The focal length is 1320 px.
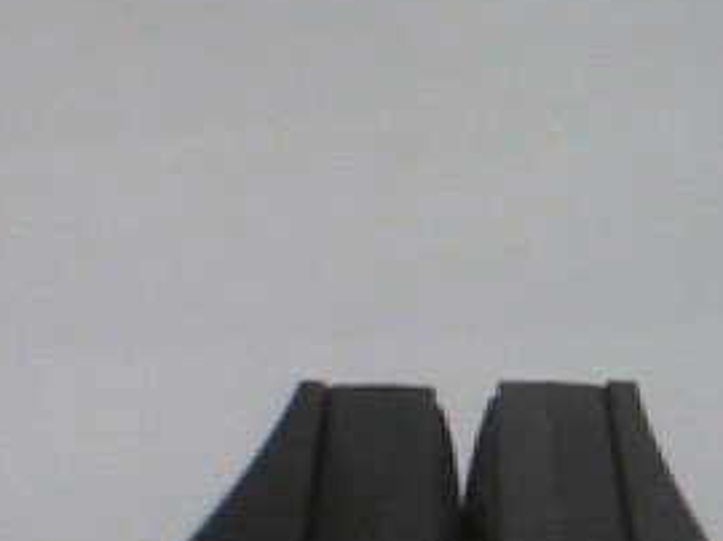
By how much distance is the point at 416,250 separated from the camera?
1626 millimetres

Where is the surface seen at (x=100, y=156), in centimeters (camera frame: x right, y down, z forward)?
(-36.3, -16.1, 187.5)

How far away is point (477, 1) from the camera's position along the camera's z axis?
214.8 cm

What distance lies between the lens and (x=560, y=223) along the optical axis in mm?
1637

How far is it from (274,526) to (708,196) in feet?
5.28

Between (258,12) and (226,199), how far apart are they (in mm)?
555

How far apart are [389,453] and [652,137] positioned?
1.71 metres

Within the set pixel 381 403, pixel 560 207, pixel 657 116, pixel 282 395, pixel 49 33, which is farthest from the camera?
pixel 49 33

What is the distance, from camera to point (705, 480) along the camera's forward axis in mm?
1283

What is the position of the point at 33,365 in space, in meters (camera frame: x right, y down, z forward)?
(-0.362, 0.103, 1.528)

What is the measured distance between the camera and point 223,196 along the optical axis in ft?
5.78

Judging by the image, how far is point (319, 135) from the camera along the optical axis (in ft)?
6.12

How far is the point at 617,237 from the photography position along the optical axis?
1.60 metres

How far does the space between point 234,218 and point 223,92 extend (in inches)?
13.23

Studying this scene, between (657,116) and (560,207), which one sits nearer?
(560,207)

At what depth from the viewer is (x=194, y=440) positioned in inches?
55.26

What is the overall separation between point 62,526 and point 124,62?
3.141 feet

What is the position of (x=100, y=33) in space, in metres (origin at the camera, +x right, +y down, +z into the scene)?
(-0.428, -0.390, 2.185)

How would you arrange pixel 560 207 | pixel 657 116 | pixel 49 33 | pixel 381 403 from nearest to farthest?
pixel 381 403, pixel 560 207, pixel 657 116, pixel 49 33

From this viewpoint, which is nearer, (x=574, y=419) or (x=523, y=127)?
(x=574, y=419)

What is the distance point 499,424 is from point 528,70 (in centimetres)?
185.2

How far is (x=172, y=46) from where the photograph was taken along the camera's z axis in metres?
2.12
